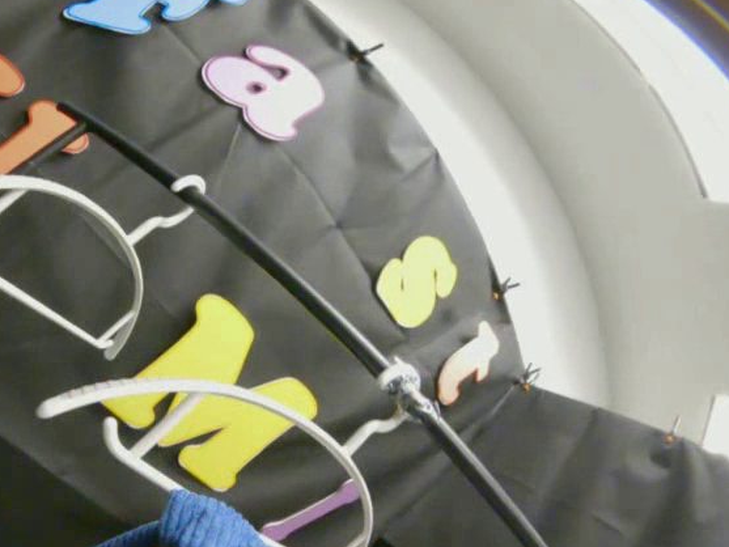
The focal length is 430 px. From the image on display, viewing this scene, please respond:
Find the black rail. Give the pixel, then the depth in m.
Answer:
[279,275], 0.317 m

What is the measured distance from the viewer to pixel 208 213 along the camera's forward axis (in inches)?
12.51

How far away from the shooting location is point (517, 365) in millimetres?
1113

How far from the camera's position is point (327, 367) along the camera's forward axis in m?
0.764

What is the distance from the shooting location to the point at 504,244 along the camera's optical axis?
1.163 metres

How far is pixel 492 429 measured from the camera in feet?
3.449

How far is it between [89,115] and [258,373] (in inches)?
20.66

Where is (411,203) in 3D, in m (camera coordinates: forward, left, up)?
(0.910, -0.111, 0.172)

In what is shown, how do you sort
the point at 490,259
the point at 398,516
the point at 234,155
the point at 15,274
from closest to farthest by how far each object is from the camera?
the point at 15,274 → the point at 234,155 → the point at 398,516 → the point at 490,259

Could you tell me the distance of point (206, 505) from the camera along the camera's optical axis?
11.2 centimetres

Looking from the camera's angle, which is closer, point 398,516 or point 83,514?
point 83,514

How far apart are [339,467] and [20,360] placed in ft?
2.182

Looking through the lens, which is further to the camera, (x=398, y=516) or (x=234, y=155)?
(x=398, y=516)

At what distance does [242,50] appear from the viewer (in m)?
0.663

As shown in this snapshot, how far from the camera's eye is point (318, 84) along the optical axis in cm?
76.2

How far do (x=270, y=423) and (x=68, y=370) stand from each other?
1.221 feet

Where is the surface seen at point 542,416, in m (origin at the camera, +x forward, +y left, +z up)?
(1.030, -0.525, -0.388)

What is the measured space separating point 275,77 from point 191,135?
0.227 metres
